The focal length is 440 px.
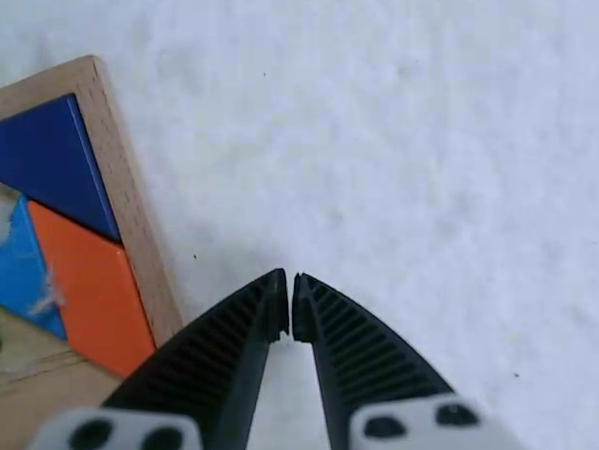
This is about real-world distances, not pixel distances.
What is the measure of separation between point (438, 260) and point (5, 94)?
0.147 meters

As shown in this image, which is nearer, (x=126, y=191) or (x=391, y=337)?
(x=391, y=337)

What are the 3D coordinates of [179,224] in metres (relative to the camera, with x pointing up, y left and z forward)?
(0.000, 0.039, 0.146)

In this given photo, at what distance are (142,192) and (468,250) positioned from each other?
105mm

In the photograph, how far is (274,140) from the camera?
144mm

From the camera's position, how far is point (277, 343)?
0.143 m

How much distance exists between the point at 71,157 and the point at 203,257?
0.166 feet

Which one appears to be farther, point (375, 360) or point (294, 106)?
point (294, 106)

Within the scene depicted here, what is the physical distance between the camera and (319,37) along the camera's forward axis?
14.3cm

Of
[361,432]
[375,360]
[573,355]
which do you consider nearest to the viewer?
[361,432]

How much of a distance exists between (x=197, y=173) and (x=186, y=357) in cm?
6.9

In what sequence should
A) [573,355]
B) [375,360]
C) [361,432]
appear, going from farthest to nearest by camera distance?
[573,355] → [375,360] → [361,432]

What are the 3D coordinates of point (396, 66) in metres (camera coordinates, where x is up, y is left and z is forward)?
(0.051, -0.031, 0.140)

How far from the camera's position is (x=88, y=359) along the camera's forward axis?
0.147m

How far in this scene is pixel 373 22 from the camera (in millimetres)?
141

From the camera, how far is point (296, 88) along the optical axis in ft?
0.470

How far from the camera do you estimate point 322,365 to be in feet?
0.311

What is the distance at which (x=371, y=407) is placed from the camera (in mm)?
80

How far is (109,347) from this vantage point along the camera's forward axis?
0.138m

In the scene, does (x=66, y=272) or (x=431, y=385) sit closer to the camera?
(x=431, y=385)

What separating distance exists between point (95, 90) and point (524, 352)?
15.6 cm

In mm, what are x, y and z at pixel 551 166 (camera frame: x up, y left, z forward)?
(18, -79, 136)

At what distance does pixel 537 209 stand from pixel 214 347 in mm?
106
